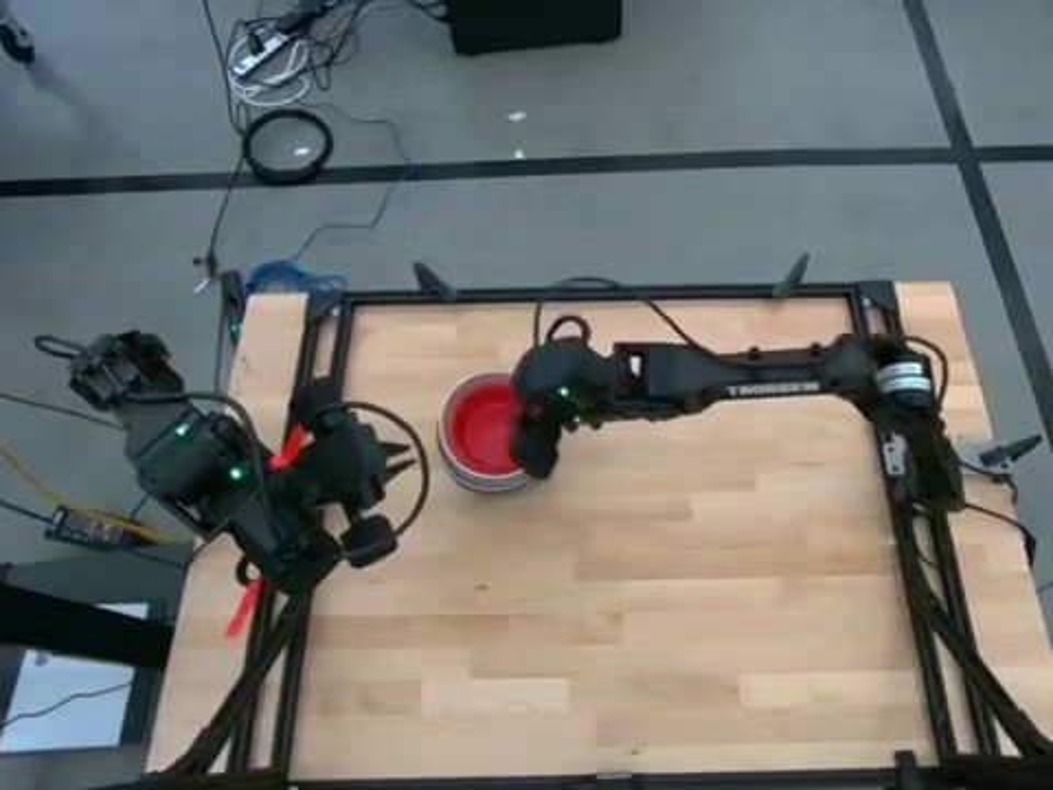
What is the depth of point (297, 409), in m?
0.695
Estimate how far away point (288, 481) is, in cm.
61.7
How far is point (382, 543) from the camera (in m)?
0.652
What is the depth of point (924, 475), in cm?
89.4
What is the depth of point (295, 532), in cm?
54.9
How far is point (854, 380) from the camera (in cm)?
67.9
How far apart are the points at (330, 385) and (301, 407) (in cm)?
3.6
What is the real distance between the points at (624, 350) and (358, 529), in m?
0.325
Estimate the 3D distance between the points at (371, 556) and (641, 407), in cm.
29.9
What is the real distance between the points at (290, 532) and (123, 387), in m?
0.208
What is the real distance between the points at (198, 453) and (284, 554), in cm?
10.1
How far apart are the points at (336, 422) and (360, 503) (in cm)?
9.4
